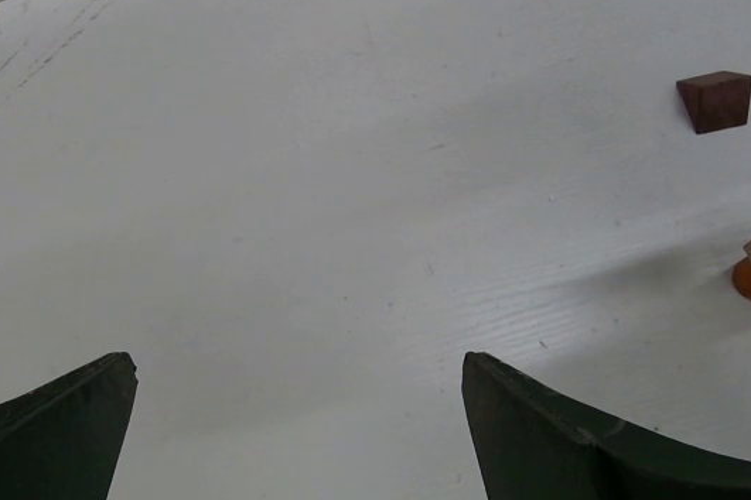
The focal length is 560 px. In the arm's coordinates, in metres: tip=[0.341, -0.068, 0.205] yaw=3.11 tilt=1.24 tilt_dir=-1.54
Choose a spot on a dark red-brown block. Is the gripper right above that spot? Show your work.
Dark red-brown block: pixel (717, 98)
Going straight down, the gripper lands at: (368, 438)
Offset right in the picture ~ 0.222 m
Offset up in the picture ~ 0.191 m
Picture right, in the arm's axes = (cos(yaw), sin(yaw)) = (cos(3.11), sin(3.11)) = (-1.000, 0.032)
Picture up, in the arm's axes = (-sin(yaw), cos(yaw)) = (-0.032, -1.000)
Move = offset right * picture right + offset up * picture up = 0.222 * (-1.000, 0.032) + 0.191 * (-0.032, -1.000) = (-0.228, -0.184) m
Goal = tip + move = (0.341, -0.068) + (-0.228, -0.184) = (0.113, -0.252) m
Length of the move = sqrt((-0.228)**2 + (-0.184)**2) = 0.293 m
Lined up (within 0.02 m)? 0.293 >= 0.02, so no
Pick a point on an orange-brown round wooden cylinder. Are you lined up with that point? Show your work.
Orange-brown round wooden cylinder: pixel (743, 276)
Going straight down, the gripper lands at: (368, 438)
Offset right in the picture ~ 0.216 m
Offset up in the picture ~ 0.081 m
Picture right, in the arm's axes = (cos(yaw), sin(yaw)) = (cos(3.11), sin(3.11)) = (-1.000, 0.032)
Picture up, in the arm's axes = (-sin(yaw), cos(yaw)) = (-0.032, -1.000)
Move = offset right * picture right + offset up * picture up = 0.216 * (-1.000, 0.032) + 0.081 * (-0.032, -1.000) = (-0.219, -0.074) m
Goal = tip + move = (0.341, -0.068) + (-0.219, -0.074) = (0.122, -0.142) m
Length of the move = sqrt((-0.219)**2 + (-0.074)**2) = 0.231 m
Lined up (within 0.02 m)? 0.231 >= 0.02, so no
